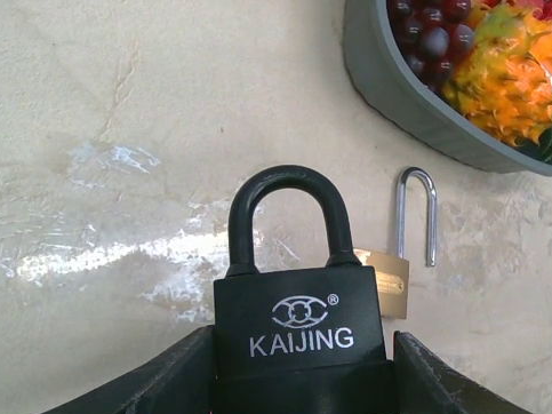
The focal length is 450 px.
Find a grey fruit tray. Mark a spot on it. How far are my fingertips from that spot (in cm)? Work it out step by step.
Where the fingertips would meet: pixel (304, 342), depth ≈ 14.8 cm
Grey fruit tray: pixel (370, 71), depth ≈ 31.0 cm
Ahead = object depth - fingertip depth = 31.0 - 14.8 = 16.2 cm
Right of the fingertips ≈ 3.7 cm
Down from the fingertips ≈ -16.2 cm
Distance = √(ahead² + right² + down²) = √(16.2² + 3.7² + (-16.2)²) = 23.2 cm
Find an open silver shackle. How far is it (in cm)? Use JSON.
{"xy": [401, 220], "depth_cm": 35.0}
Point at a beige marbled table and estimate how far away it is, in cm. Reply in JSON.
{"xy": [95, 162], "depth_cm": 23.3}
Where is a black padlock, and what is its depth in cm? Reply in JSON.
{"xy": [301, 323], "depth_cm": 13.5}
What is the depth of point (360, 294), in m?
0.141
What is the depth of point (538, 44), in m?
0.317
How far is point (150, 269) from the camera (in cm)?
24.4
